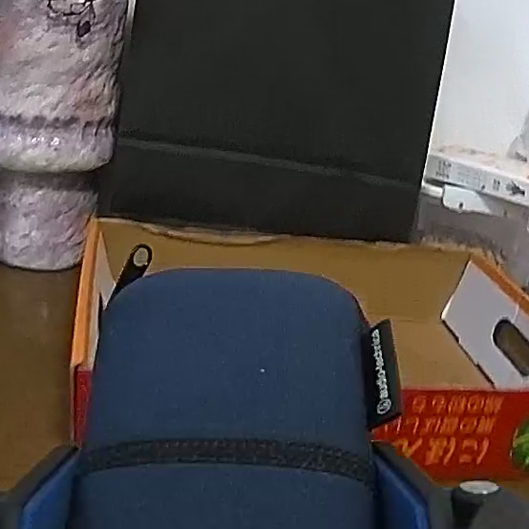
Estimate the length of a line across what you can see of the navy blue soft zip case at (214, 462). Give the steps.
Physical size ≈ 5.8 cm
Edge pixels: (76, 465), (374, 459)
Apparent size = √((374 - 76)² + (465 - 459)²) = 298 px
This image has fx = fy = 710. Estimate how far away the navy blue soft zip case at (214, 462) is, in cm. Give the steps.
Depth = focal length × physical size / apparent size = 710 × 5.8 / 298 = 13.8 cm
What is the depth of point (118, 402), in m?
0.144
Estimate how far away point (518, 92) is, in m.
0.653
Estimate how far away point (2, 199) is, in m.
0.602
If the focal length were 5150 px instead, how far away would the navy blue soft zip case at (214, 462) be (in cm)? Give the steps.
Depth = focal length × physical size / apparent size = 5150 × 5.8 / 298 = 100.2 cm
